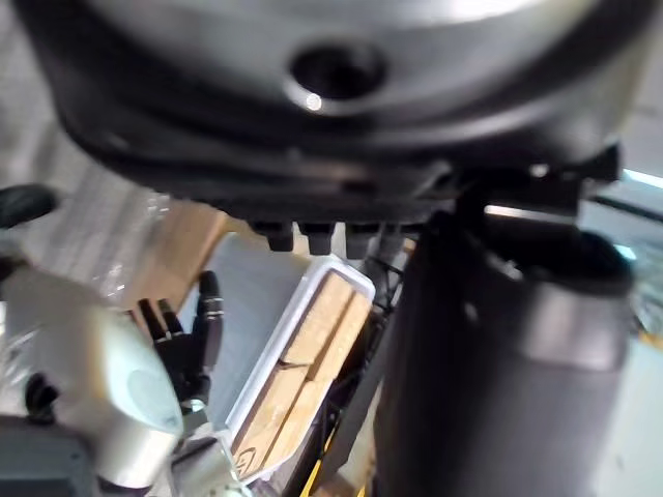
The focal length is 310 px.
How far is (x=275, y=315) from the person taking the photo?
2.036 ft

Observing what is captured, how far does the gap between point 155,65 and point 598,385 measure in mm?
81

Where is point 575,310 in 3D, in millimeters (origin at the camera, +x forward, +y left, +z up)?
(46, -35, -7)

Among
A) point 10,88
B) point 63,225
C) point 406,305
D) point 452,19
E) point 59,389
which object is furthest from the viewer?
point 63,225

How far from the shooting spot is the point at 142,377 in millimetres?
211

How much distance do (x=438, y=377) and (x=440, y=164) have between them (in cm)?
3.8

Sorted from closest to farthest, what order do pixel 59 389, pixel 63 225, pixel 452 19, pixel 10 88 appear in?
pixel 452 19, pixel 59 389, pixel 10 88, pixel 63 225

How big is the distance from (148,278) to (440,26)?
95.8 centimetres

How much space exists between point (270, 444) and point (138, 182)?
2.798 feet

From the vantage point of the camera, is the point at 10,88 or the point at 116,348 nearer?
the point at 116,348

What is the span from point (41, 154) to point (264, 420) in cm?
73.8

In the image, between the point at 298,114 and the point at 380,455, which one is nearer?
the point at 298,114

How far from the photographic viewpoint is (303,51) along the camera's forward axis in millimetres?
41

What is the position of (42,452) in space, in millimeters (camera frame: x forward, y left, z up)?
(159, 158, -99)

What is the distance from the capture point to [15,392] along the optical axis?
0.186 metres

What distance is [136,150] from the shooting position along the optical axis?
0.173 ft

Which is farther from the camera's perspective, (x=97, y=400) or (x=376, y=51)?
(x=97, y=400)

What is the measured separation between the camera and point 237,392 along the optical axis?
0.632 metres

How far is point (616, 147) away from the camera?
6.2 cm

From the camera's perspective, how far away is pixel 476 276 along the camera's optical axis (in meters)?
0.051

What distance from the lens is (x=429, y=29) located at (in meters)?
0.039

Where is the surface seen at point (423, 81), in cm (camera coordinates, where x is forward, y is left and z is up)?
(4.3, -1.1, 2.5)

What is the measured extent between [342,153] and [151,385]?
0.233 m
